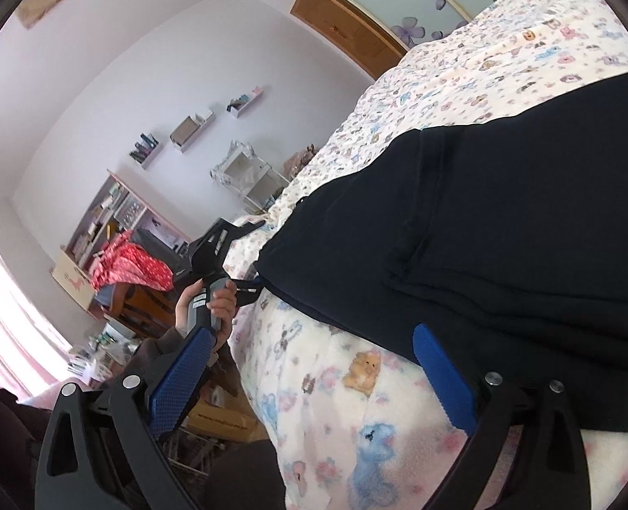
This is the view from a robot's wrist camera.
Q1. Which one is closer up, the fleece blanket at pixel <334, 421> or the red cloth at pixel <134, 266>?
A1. That would be the fleece blanket.

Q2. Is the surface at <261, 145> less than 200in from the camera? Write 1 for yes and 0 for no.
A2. 1

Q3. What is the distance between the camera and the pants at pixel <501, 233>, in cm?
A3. Estimated at 12.4cm.

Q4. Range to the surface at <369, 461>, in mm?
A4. I'd estimate 97mm.

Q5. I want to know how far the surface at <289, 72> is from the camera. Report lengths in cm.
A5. Estimated at 244.9cm.

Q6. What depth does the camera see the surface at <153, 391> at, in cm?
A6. 6.6cm or so.

